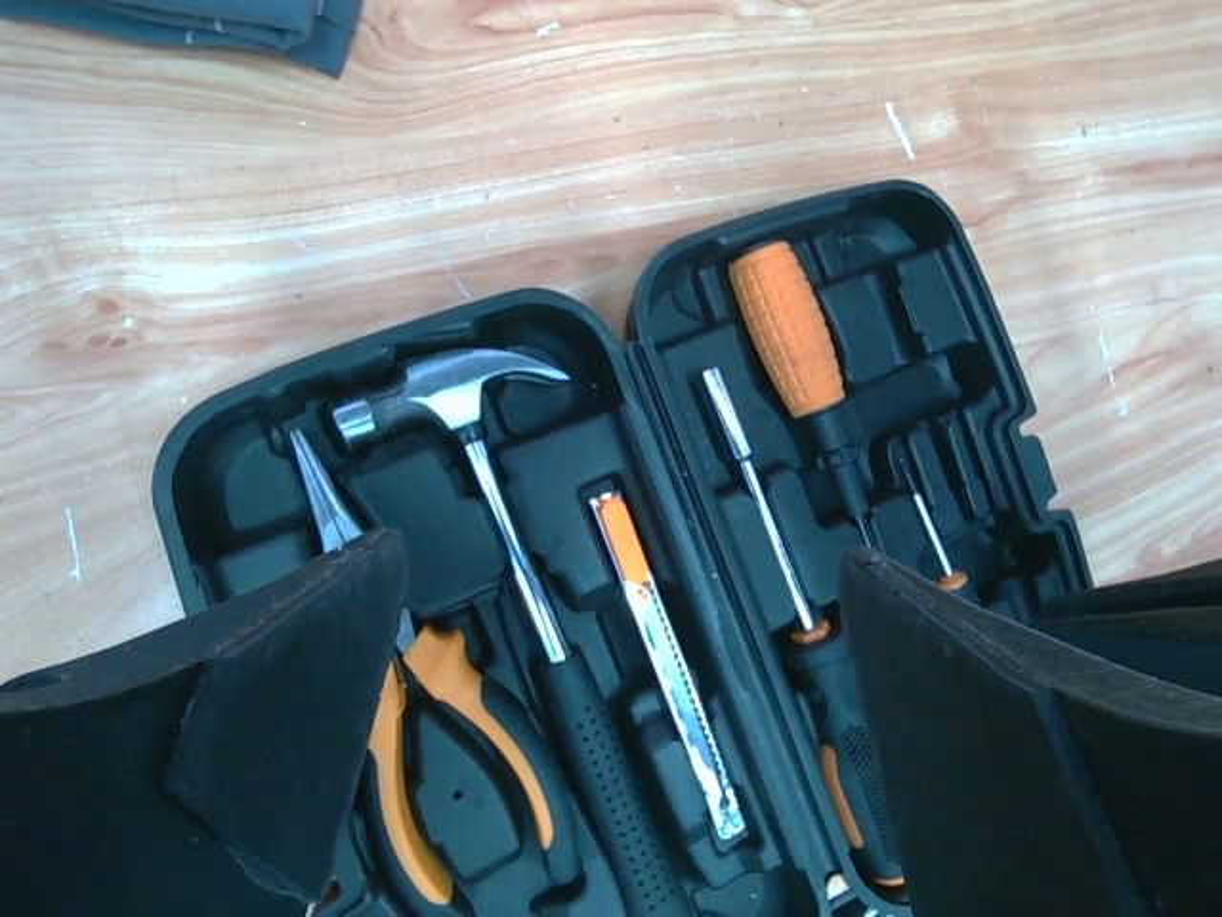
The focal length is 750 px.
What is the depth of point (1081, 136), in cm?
35.4
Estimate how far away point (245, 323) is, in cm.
23.8
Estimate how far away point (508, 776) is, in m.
0.232
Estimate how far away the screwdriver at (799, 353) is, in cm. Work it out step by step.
True size ≈ 10.7 cm
Edges: (754, 248), (870, 519)
Size in pixels = sqrt((870 - 754)^2 + (519 - 248)^2) = 295 px
Depth = focal length * true size / size in pixels = 750 * 10.7 / 295 = 27.2 cm
